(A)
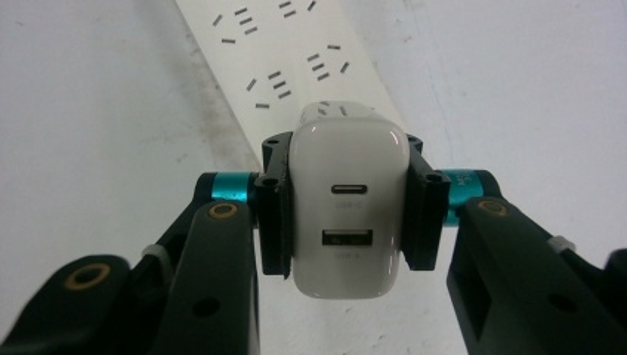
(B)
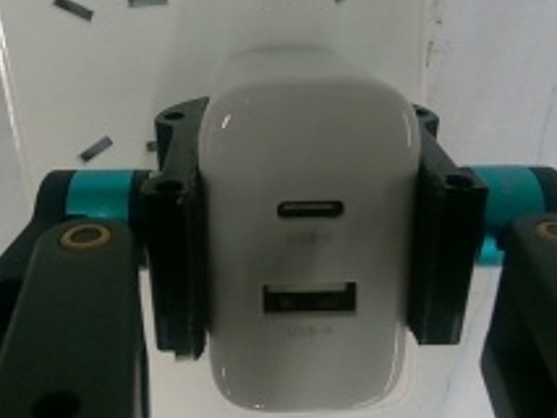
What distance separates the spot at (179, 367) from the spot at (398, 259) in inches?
2.5
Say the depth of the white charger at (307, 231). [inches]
3.4
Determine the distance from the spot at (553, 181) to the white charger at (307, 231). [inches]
1.4
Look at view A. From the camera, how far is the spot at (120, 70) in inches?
7.9
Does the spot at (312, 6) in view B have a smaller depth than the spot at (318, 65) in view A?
yes
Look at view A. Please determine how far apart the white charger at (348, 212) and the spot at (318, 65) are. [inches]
4.7
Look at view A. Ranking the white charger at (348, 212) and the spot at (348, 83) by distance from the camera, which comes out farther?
spot at (348, 83)
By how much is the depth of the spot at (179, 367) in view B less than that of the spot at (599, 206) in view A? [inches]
4.2
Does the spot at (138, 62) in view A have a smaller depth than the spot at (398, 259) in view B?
no
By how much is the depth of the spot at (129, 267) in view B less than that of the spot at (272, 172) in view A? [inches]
0.8
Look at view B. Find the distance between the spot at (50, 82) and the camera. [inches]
4.3
